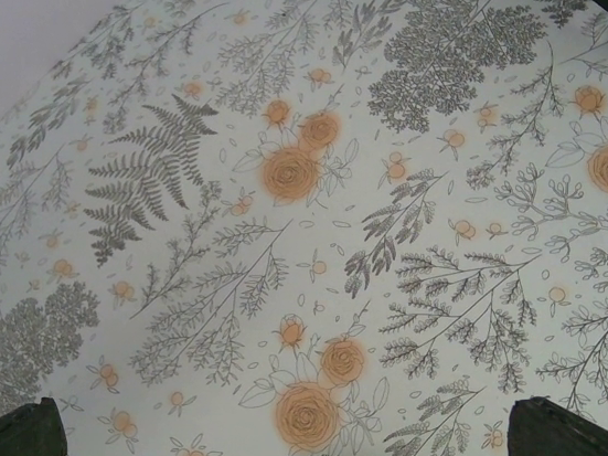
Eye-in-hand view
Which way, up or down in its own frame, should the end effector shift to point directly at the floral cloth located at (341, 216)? down
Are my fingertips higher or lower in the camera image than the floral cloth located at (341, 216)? lower
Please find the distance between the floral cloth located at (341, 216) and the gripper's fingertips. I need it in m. 0.255
